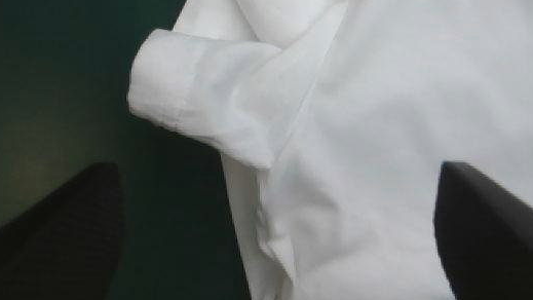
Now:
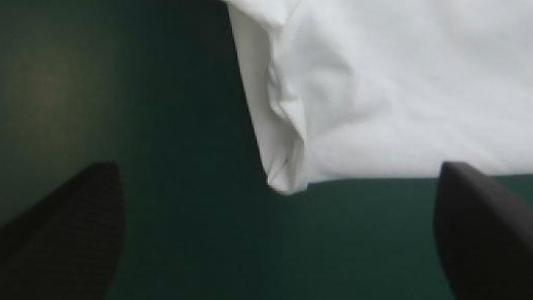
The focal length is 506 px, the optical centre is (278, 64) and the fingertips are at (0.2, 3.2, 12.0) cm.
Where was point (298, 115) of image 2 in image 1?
[286, 255]
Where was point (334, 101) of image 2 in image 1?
[321, 238]
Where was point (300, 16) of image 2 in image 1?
[286, 158]
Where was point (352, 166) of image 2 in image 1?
out of view
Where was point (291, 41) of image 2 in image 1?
[278, 182]
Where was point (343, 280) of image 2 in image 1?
out of view
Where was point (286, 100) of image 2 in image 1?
[274, 239]
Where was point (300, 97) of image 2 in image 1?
[288, 235]
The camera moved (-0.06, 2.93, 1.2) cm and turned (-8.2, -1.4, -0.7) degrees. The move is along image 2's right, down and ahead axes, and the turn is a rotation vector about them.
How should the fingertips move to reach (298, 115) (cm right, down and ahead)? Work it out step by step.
Match in image 1: (286, 255)
Lens distortion: small
With the camera's turn undone = (286, 255) rotated by (8.2, 1.4, 0.7) degrees = (296, 176)
Disparity in y = 176 - 115 = 61 px
Pixels from centre = 176 - 64 = 112 px
Depth = (focal length · move down - pixels from centre · move ahead) / disparity = (506 · 2.93 - 112 · 1.2) / 61 = (1482.58 - 134.4) / 61 = 1348.18 / 61 = 22.1 cm
Right of the camera = (x - centre x) · depth / focal length = (298 - 278) · 22.1 / 506 = 0.9 cm
Down from the camera = (y - centre y) · depth / focal length = (115 - 64) · 22.1 / 506 = 2.2 cm
Offset = (right, down, depth) - fingertips = (0.9, 2.2, 22.1) - (0.2, 3.2, 12.0) = (0.7, -1.0, 10.1) cm
Between the fingers? no
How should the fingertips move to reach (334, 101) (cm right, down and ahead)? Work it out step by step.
Match in image 1: (321, 238)
Lens distortion: small
With the camera's turn undone = (321, 238) rotated by (8.2, 1.4, 0.7) degrees = (330, 161)
Disparity in y = 161 - 101 = 60 px
Pixels from centre = 161 - 64 = 97 px
Depth = (focal length · move down - pixels from centre · move ahead) / disparity = (506 · 2.93 - 97 · 1.2) / 60 = (1482.58 - 116.4) / 60 = 1366.18 / 60 = 22.8 cm
Right of the camera = (x - centre x) · depth / focal length = (334 - 278) · 22.8 / 506 = 2.5 cm
Down from the camera = (y - centre y) · depth / focal length = (101 - 64) · 22.8 / 506 = 1.7 cm
Offset = (right, down, depth) - fingertips = (2.5, 1.7, 22.8) - (0.2, 3.2, 12.0) = (2.3, -1.5, 10.8) cm
Between the fingers? no
